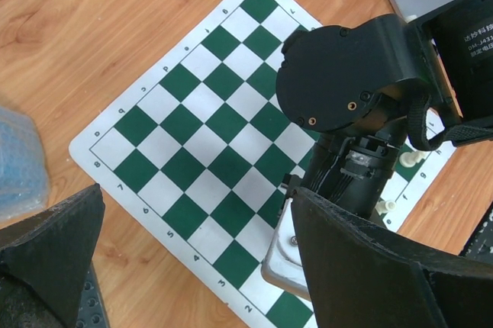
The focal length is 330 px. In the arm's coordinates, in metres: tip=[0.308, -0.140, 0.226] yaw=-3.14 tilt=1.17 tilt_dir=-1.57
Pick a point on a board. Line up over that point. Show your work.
Board: at (191, 147)
Spot straight below the gripper: (195, 225)
Gap right in the image ≈ -0.006 m
Gap up in the image ≈ 0.087 m
Image right, in the arm's axes = (cos(yaw), sin(yaw)) = (cos(-3.14), sin(-3.14)) = (-1.000, -0.002)
Image up, in the arm's axes = (-sin(yaw), cos(yaw)) = (0.002, -1.000)
Move = gap right · image right + gap up · image up = -0.006 · (-1.000, -0.002) + 0.087 · (0.002, -1.000) = (0.006, -0.087) m
Target = tip + move = (0.308, -0.140) + (0.006, -0.087) = (0.314, -0.227) m
Length of the move = √(0.006² + (-0.087)²) = 0.087 m
Lined up to begin with (within 0.02 m)? 0.087 ≥ 0.02, so no
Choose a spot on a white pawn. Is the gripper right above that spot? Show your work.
White pawn: at (411, 159)
Spot straight below the gripper: (195, 225)
Gap right in the image ≈ 0.252 m
Gap up in the image ≈ 0.080 m
Image right, in the arm's axes = (cos(yaw), sin(yaw)) = (cos(-3.14), sin(-3.14)) = (-1.000, -0.002)
Image up, in the arm's axes = (-sin(yaw), cos(yaw)) = (0.002, -1.000)
Move = gap right · image right + gap up · image up = 0.252 · (-1.000, -0.002) + 0.080 · (0.002, -1.000) = (-0.252, -0.081) m
Target = tip + move = (0.308, -0.140) + (-0.252, -0.081) = (0.056, -0.221) m
Length of the move = √((-0.252)² + (-0.081)²) = 0.265 m
Lined up (within 0.02 m)? 0.265 ≥ 0.02, so no
